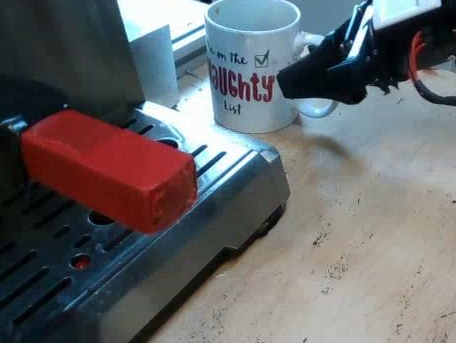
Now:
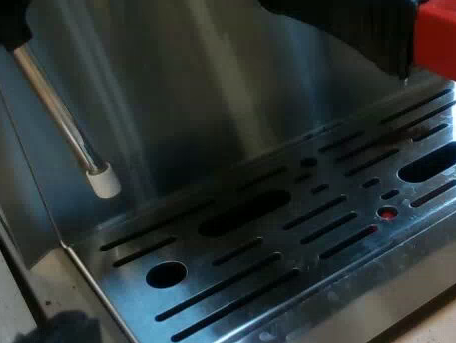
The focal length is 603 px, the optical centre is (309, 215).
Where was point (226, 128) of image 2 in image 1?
out of view
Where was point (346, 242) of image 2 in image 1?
[40, 301]
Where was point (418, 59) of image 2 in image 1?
[33, 177]
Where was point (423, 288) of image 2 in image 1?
[127, 326]
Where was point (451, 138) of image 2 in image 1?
hidden
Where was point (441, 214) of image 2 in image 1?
[133, 253]
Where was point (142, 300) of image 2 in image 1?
out of view
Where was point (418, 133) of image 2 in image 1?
hidden
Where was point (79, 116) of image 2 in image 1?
out of view
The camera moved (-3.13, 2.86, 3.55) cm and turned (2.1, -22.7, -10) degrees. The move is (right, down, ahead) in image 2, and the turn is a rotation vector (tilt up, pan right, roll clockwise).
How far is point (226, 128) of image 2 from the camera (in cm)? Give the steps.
Same point in image 1: out of view, so can't triangulate
Depth ≈ 33.8 cm
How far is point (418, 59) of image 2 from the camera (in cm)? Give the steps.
Same point in image 1: (33, 177)
Lens distortion: small
Without the rotation = (33, 177) rotated by (-2.1, 22.7, 10) degrees = (296, 178)
Parallax in x = 296 − 418 = -122 px
Pixels from centre = 296 − 309 = -13 px
Depth = (focal length × move right − pixels from centre × move ahead) ÷ parallax = (603 × (-3.13) − (-13) × 3.55) ÷ (-122) = (-1887.39 − (-46.15)) ÷ (-122) = -1841.24 ÷ (-122) = 15.1 cm
